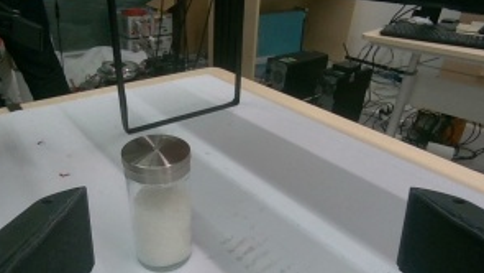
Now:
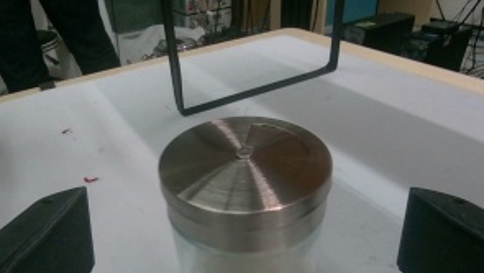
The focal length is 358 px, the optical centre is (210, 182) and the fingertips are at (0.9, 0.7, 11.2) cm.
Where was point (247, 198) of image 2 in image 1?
[157, 163]
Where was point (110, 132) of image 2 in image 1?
[74, 143]
